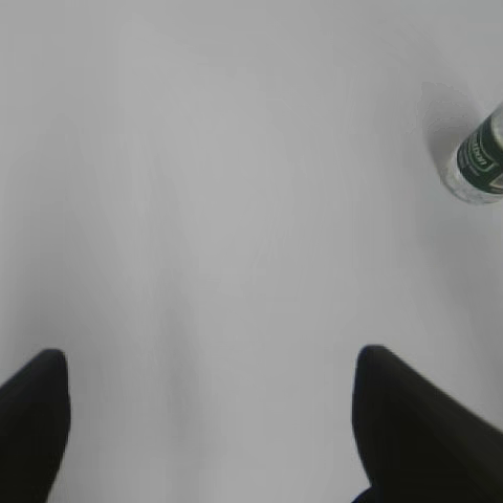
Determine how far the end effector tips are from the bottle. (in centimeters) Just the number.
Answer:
40.4
